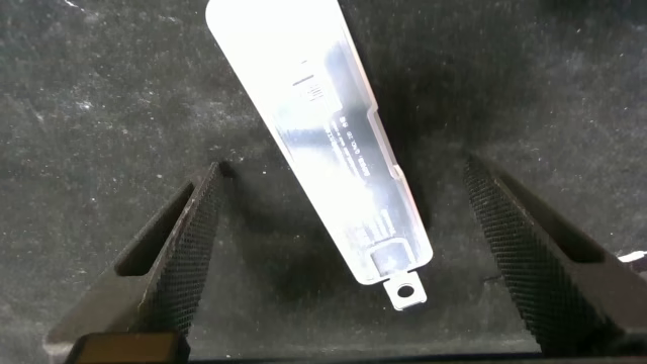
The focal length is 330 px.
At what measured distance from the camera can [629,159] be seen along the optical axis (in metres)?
0.136

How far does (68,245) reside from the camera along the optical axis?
0.462 ft

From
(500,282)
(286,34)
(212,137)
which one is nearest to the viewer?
(286,34)

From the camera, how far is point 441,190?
0.139 m

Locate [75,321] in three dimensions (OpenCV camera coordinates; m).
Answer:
(-0.049, 0.028, 0.065)

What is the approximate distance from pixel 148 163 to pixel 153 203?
1.9 centimetres

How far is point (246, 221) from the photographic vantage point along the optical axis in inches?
5.52

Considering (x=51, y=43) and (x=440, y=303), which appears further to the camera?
(x=440, y=303)

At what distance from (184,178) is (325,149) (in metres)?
0.059

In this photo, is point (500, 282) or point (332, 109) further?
point (500, 282)

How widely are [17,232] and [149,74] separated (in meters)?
0.094

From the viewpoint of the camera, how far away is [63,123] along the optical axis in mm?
115

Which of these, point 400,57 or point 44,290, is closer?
point 400,57

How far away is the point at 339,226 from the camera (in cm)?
12.8

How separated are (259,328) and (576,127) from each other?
17.3 centimetres

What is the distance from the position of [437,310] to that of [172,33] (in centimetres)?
17.8

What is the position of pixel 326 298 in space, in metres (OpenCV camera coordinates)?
(0.004, 0.060, 0.166)

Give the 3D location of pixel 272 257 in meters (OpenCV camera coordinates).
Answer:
(-0.021, 0.035, 0.150)

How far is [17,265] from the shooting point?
14.4cm

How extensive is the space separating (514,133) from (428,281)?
0.082 m

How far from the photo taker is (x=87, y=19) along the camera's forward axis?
0.100 meters

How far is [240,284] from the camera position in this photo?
0.158 metres

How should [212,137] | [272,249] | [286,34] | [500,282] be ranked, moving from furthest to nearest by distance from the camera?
1. [500,282]
2. [272,249]
3. [212,137]
4. [286,34]
